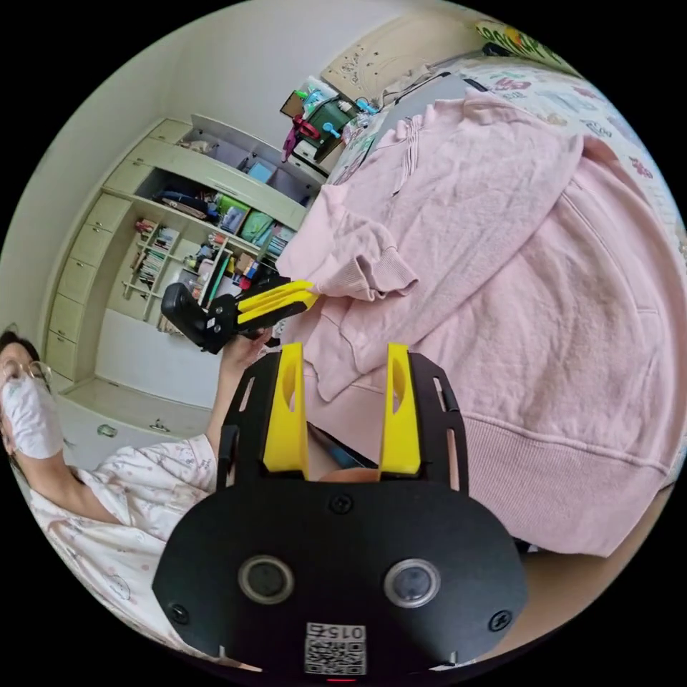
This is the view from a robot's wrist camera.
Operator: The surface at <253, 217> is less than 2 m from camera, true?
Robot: no
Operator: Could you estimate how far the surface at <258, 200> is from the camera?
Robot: 2.44 m
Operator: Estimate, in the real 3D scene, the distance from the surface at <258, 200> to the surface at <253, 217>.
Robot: 0.30 m
